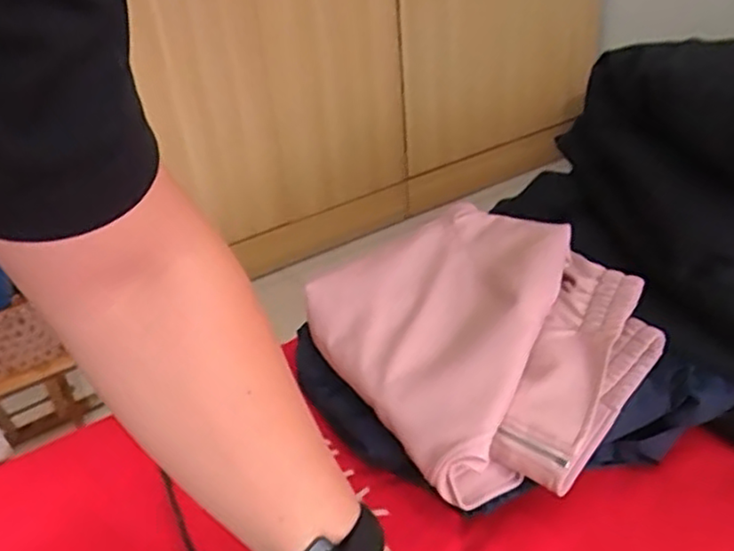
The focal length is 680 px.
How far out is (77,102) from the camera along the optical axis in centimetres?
26.6

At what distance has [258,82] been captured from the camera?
148.9 cm

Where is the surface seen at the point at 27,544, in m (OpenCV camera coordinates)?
(-0.312, 0.248, 0.630)

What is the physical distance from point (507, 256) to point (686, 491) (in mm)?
279

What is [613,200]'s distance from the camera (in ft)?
2.595

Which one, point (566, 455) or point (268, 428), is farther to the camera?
point (566, 455)

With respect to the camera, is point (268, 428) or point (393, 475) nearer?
point (268, 428)

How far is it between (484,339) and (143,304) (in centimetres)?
35.3

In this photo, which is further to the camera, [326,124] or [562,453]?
[326,124]

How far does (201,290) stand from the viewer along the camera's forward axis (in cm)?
34.6

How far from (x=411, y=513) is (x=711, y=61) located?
593mm

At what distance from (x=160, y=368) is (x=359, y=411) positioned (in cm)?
36.7

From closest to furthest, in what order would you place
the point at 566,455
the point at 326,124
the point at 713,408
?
the point at 566,455
the point at 713,408
the point at 326,124

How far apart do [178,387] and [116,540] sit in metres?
0.355

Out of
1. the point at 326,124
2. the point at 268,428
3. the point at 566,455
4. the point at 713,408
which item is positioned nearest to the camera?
the point at 268,428

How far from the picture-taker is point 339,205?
1700 millimetres

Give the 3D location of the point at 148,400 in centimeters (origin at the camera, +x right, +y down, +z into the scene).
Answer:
(-11.2, 6.4, 35.2)

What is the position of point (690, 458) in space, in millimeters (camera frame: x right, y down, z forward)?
(324, 183, 685)

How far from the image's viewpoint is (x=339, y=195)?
66.93 inches

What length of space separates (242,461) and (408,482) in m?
0.339

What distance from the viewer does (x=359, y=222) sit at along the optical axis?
1729mm

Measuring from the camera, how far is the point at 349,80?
162.7cm

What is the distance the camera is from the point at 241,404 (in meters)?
0.354
